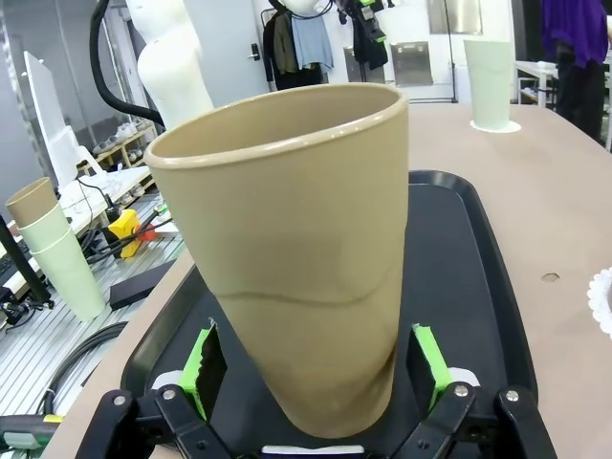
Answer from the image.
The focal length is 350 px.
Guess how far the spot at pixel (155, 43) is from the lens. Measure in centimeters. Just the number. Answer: 52.1
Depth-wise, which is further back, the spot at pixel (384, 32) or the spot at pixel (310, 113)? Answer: spot at pixel (384, 32)
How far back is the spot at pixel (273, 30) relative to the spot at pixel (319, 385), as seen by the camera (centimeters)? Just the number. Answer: 295.1
